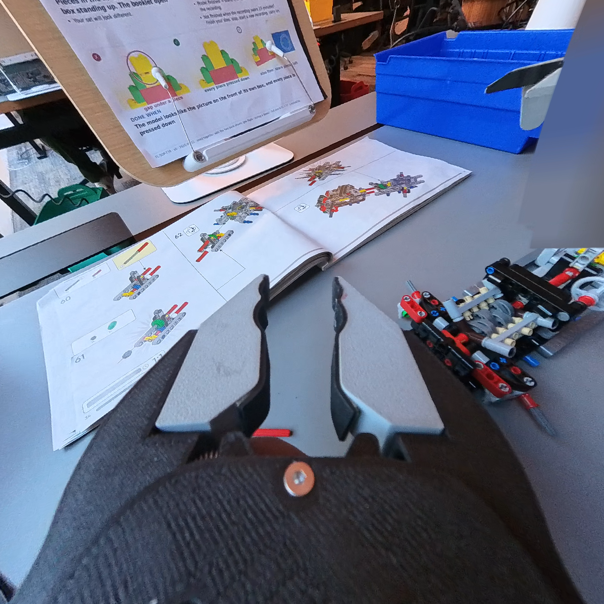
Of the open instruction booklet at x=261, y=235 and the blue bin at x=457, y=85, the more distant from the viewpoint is the blue bin.
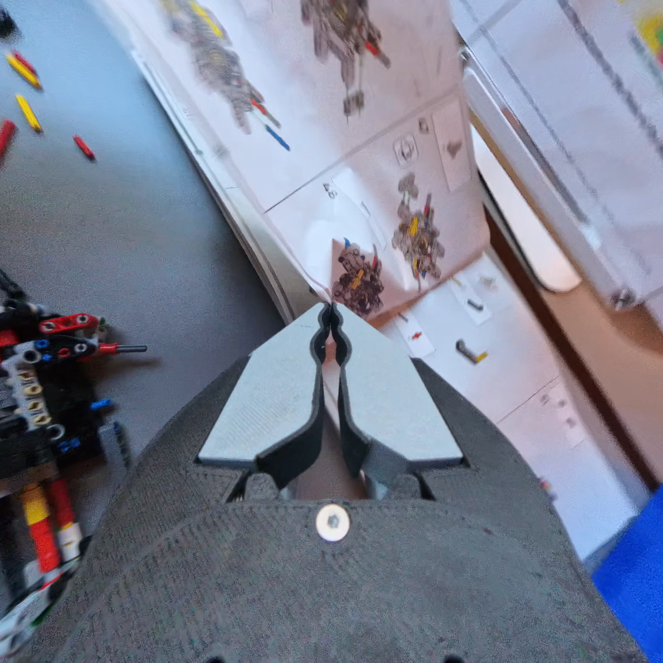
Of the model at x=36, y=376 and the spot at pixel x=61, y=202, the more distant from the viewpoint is the spot at pixel x=61, y=202.
